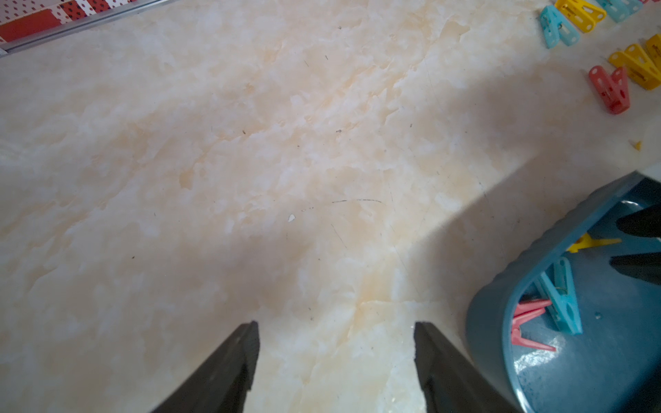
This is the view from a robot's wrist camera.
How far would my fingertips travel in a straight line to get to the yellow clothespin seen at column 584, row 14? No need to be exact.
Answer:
0.45 m.
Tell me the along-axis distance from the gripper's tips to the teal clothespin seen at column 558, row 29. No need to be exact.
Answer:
0.28 m.
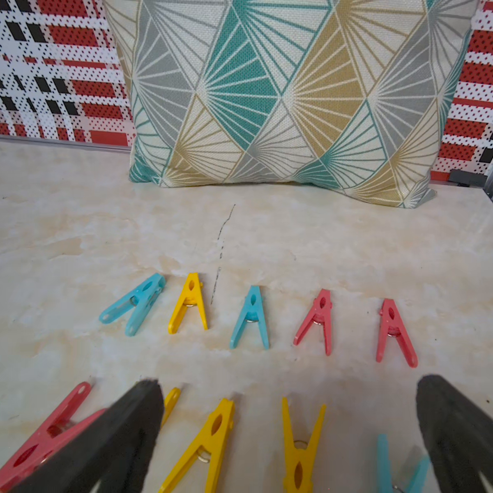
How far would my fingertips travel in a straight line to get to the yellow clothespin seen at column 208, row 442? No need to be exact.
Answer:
0.11 m.
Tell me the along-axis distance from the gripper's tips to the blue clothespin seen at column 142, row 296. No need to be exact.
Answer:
0.13 m.
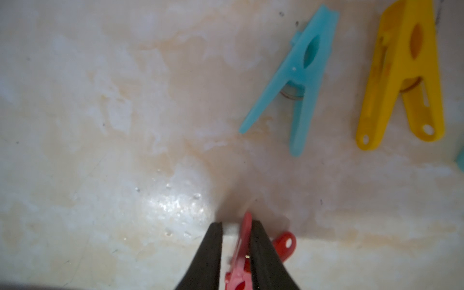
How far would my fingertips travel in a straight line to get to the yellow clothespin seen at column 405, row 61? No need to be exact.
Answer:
0.11 m.
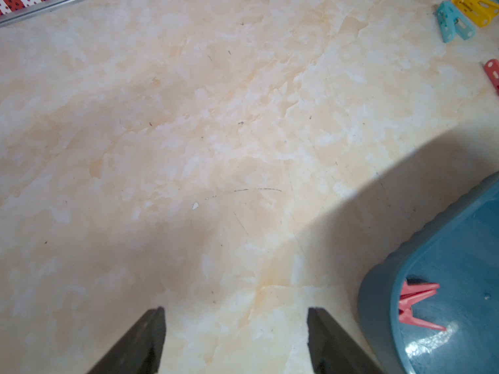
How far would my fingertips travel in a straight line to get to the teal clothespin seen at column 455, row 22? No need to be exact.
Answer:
0.41 m.
